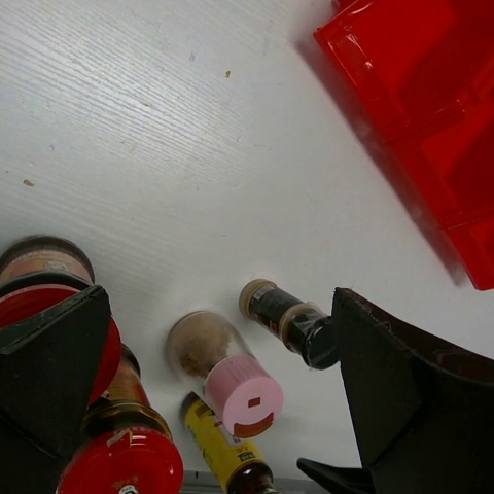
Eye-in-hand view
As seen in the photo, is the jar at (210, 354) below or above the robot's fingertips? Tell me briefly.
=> The jar at (210, 354) appears below the robot's fingertips in the photo.
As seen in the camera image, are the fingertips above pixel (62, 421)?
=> Yes.
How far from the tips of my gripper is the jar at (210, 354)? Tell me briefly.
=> Roughly 16.6 cm.
